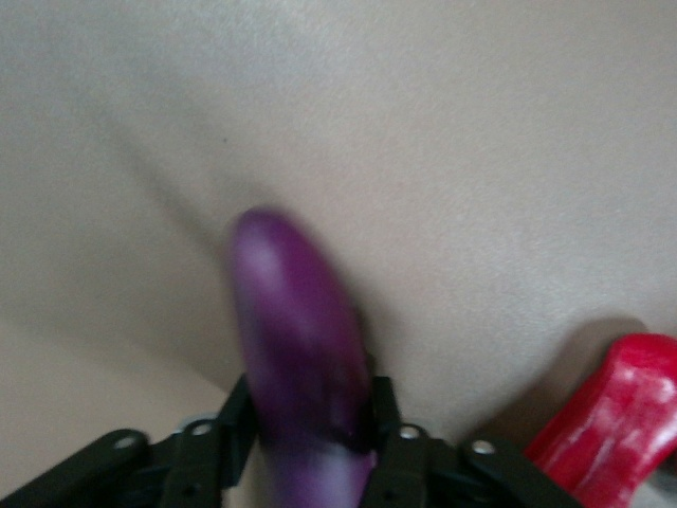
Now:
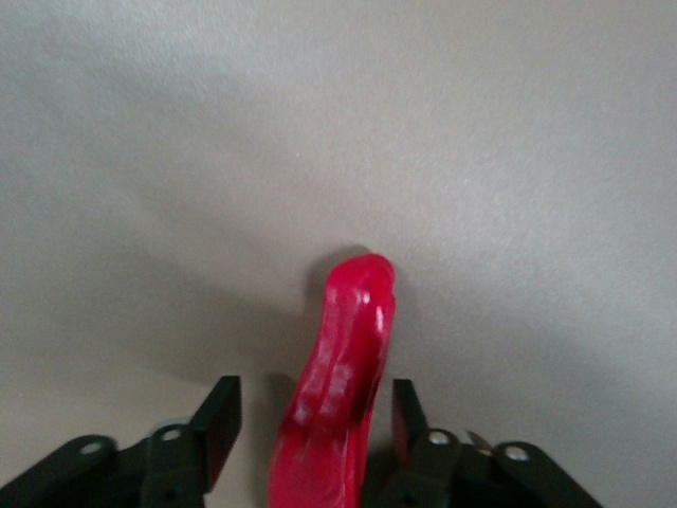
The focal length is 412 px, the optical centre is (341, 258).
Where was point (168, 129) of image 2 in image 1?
[506, 148]
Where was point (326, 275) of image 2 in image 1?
[593, 342]
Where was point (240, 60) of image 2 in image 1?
[607, 103]
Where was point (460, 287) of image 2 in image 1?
out of view
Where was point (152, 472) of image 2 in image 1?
on the gripper
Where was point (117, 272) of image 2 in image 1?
[391, 273]
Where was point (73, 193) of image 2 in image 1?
[382, 180]
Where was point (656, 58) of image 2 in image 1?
out of view
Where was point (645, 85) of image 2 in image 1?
out of view
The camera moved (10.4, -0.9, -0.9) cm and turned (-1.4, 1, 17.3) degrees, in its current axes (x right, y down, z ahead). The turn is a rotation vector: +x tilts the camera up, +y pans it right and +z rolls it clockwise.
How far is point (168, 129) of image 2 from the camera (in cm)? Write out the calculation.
Match in image 1: (506, 148)
Lens distortion: small
Without the rotation = (506, 148) rotated by (1.4, -1, -17.3) degrees = (457, 95)
Parallax in x = 457 - 168 = 289 px
Pixels from centre = 457 - 341 = 116 px
Depth = (focal length × move right - pixels from centre × move ahead) / parallax = (412 × 10.4 - 116 × (-0.9)) / 289 = (4284.8 - (-104.4)) / 289 = 4389.2 / 289 = 15.2 cm
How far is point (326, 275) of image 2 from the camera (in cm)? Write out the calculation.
Match in image 1: (593, 342)
Lens distortion: small
Without the rotation = (593, 342) rotated by (1.4, -1, -17.3) degrees = (595, 254)
Parallax in x = 595 - 326 = 269 px
Pixels from centre = 595 - 341 = 254 px
Depth = (focal length × move right - pixels from centre × move ahead) / parallax = (412 × 10.4 - 254 × (-0.9)) / 269 = (4284.8 - (-228.6)) / 269 = 4513.4 / 269 = 16.8 cm
